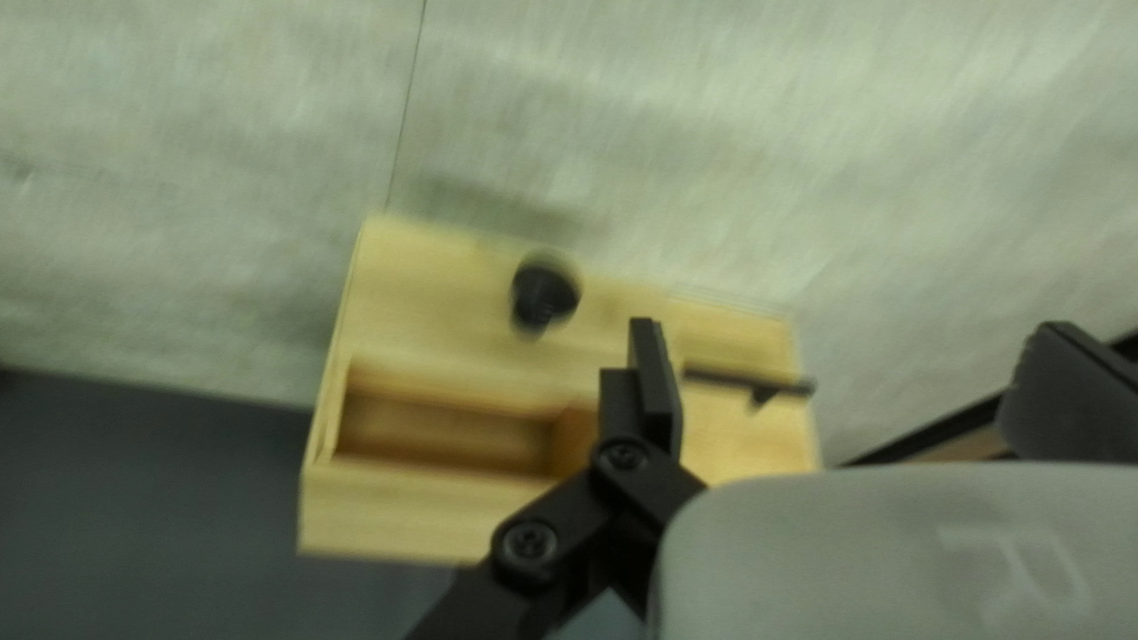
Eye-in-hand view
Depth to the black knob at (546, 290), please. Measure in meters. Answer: Its depth is about 0.272 meters.
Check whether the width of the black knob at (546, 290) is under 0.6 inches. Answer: nope
